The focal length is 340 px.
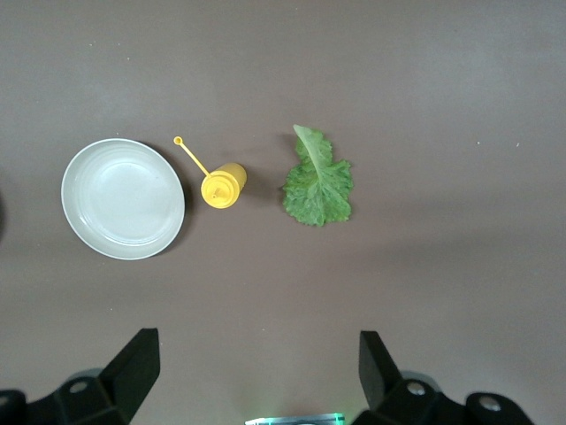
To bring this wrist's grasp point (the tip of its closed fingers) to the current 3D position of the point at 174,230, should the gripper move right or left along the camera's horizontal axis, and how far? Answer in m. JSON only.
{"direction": "left", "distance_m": 0.171}

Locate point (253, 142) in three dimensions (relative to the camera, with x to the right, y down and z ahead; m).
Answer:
(-0.051, -0.115, 0.551)

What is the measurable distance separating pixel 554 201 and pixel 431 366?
0.363 m

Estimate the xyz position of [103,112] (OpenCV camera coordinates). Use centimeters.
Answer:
(-28.8, -16.0, 54.0)

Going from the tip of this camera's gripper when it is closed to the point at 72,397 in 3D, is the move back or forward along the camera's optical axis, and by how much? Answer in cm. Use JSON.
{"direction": "back", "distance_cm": 6.3}

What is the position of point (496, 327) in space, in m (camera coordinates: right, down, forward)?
(0.389, 0.208, 0.624)

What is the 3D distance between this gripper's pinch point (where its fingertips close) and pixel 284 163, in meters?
0.420

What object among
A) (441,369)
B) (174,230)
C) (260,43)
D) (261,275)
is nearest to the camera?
(260,43)

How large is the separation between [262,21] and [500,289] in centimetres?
60.5

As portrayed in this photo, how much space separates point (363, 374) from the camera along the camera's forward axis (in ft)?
0.455

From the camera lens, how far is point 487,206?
57.3 cm

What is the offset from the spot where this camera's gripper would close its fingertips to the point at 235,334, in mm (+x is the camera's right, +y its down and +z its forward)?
(-80, 162, 465)

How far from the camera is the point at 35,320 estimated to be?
0.624 metres

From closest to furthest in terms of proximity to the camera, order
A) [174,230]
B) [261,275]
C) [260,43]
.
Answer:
[260,43] → [174,230] → [261,275]

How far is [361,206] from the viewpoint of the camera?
0.575 meters

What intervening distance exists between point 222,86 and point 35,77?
0.291 m

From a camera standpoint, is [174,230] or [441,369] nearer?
[174,230]

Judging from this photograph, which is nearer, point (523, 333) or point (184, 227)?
point (184, 227)

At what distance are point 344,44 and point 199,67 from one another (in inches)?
8.84

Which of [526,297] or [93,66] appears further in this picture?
[526,297]

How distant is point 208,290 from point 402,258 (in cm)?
34.7

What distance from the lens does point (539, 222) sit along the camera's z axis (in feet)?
1.900

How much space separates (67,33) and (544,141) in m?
0.766

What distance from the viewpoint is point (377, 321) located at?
2.042 feet

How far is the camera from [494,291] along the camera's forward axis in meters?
0.608

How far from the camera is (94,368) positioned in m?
0.646

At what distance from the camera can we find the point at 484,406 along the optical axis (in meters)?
0.094
